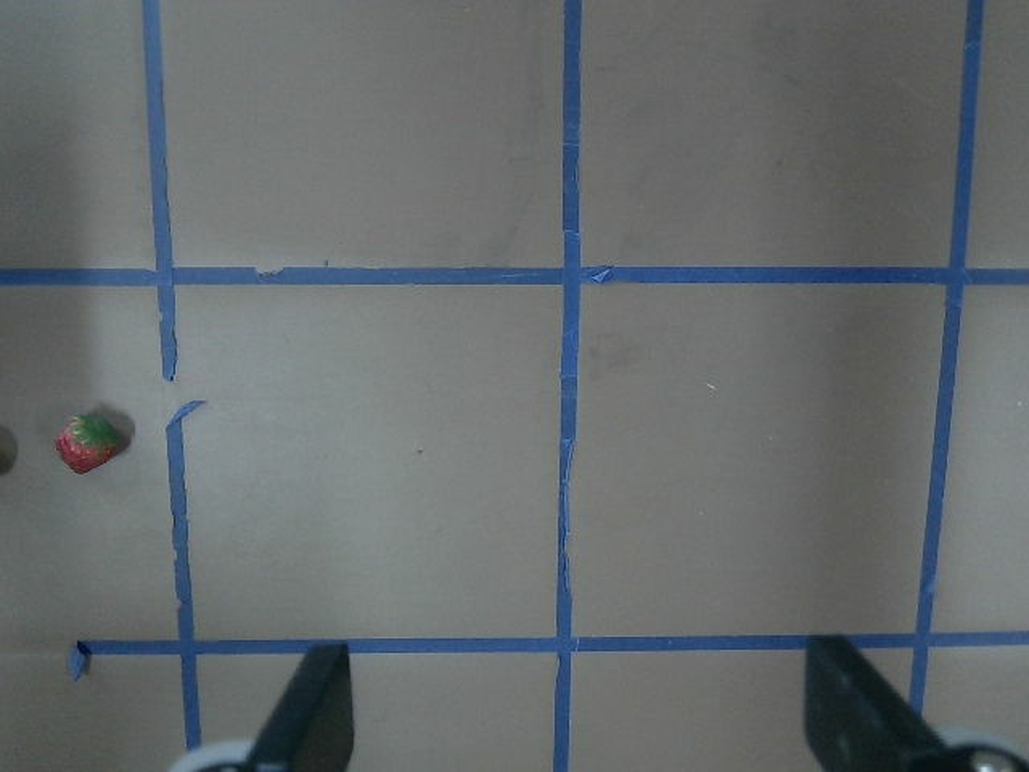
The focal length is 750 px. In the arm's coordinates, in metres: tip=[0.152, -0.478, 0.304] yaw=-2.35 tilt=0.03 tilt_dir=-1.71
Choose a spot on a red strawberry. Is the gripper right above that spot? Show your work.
Red strawberry: pixel (87, 443)
Going straight down, the gripper lands at: (528, 439)
Offset right in the picture ≈ -0.257 m
Offset up in the picture ≈ 0.009 m
Picture right, in the arm's axes = (cos(yaw), sin(yaw)) = (cos(-2.35), sin(-2.35)) = (-0.703, -0.711)
Picture up, in the arm's axes = (-sin(yaw), cos(yaw)) = (0.711, -0.703)
Move = offset right × picture right + offset up × picture up = -0.257 × (-0.703, -0.711) + 0.009 × (0.711, -0.703) = (0.187, 0.176) m
Goal = tip + move = (0.152, -0.478) + (0.187, 0.176) = (0.339, -0.302) m
Distance to move = √(0.187² + 0.176²) = 0.257 m
Lined up (within 0.02 m)? 0.257 ≥ 0.02, so no
